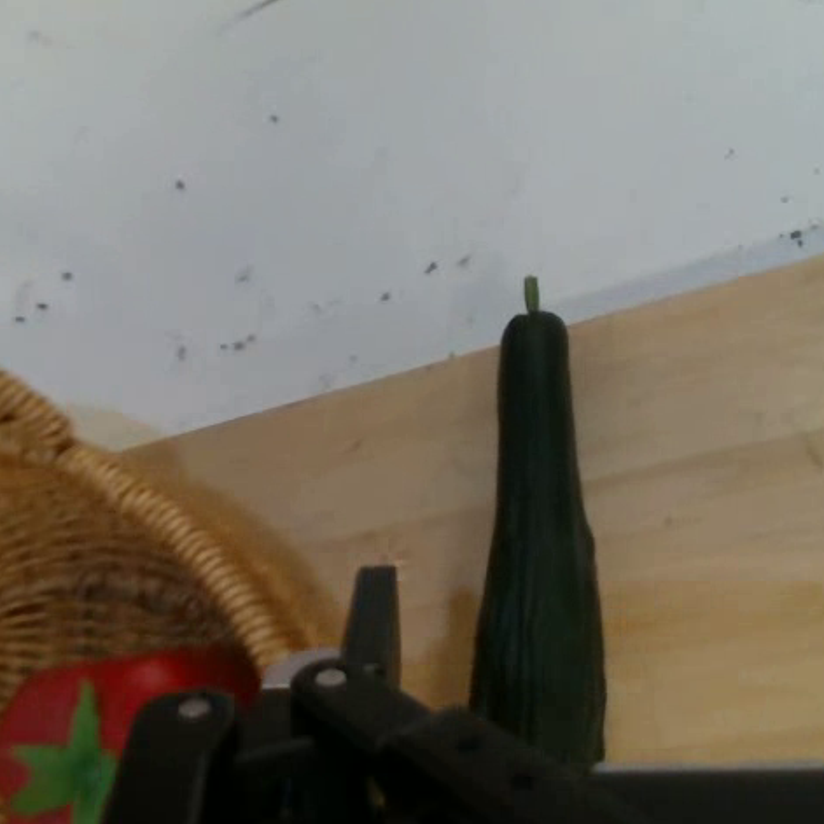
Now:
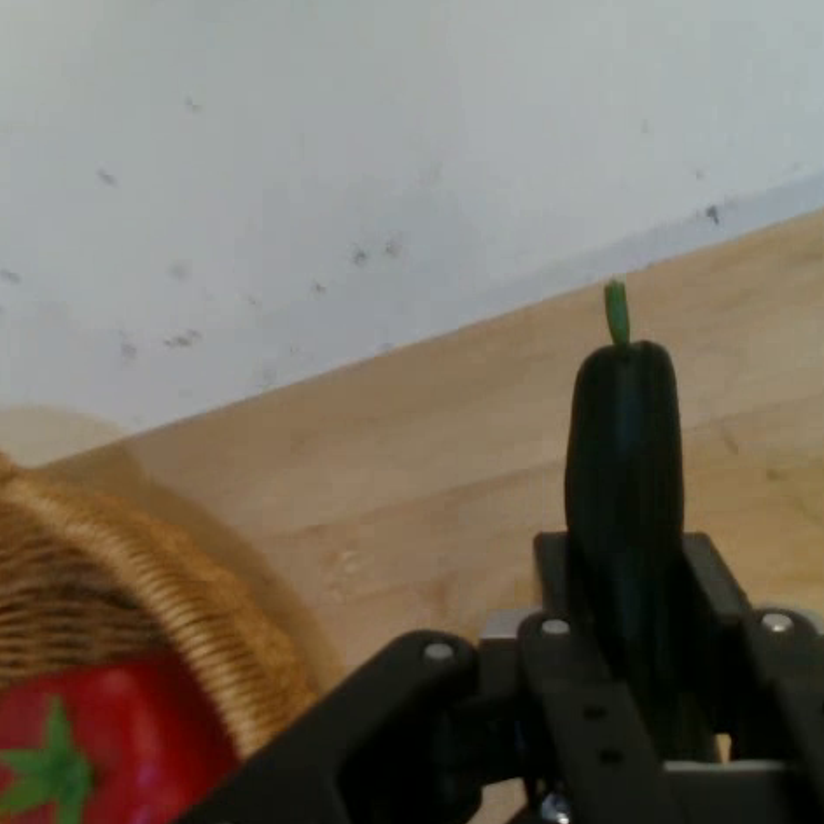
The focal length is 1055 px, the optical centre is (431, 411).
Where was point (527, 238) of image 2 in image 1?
[603, 255]
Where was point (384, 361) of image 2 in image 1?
[452, 365]
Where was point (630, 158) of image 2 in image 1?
[714, 180]
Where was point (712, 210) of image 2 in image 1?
[796, 234]
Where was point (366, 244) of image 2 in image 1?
[438, 256]
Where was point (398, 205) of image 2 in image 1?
[471, 219]
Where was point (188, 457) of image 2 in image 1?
[236, 457]
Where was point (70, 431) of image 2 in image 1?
[107, 434]
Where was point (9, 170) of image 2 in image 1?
[72, 173]
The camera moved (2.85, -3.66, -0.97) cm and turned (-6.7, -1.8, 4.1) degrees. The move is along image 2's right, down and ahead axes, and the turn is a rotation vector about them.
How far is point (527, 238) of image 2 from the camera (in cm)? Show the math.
In image 1: (603, 255)
Lens distortion: small
With the camera's turn undone = (603, 255) rotated by (6.7, 1.8, -4.1) degrees = (626, 111)
Parallax in y = 111 - 238 = -127 px
Pixels from centre = 111 - 411 = -300 px
Depth = (focal length × move down - pixels from centre × move ahead) / parallax = (1055 × (-3.66) - (-300) × (-0.97)) / (-127) = (-3861.3 - 291) / (-127) = -4152.3 / (-127) = 32.7 cm
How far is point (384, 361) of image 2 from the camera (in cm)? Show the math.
In image 1: (452, 365)
Lens distortion: small
With the camera's turn undone = (452, 365) rotated by (6.7, 1.8, -4.1) degrees = (478, 238)
Parallax in y = 238 - 361 = -123 px
Pixels from centre = 238 - 411 = -173 px
Depth = (focal length × move down - pixels from centre × move ahead) / parallax = (1055 × (-3.66) - (-173) × (-0.97)) / (-123) = (-3861.3 - 167.81) / (-123) = -4029.11 / (-123) = 32.8 cm
